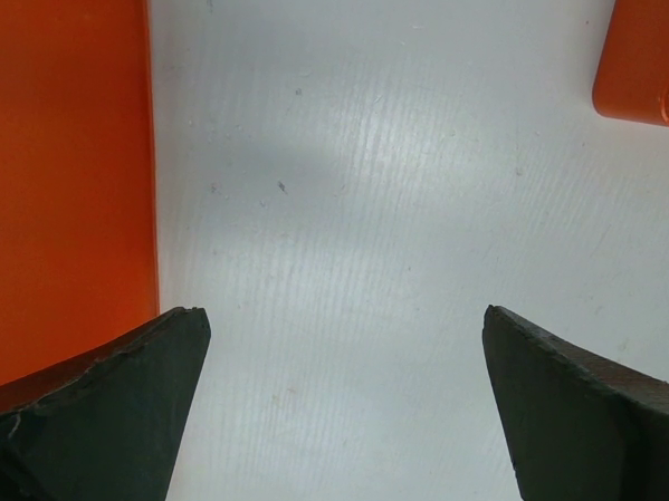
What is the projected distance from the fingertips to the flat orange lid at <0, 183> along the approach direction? Something like 8.5 cm.
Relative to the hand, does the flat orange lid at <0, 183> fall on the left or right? Left!
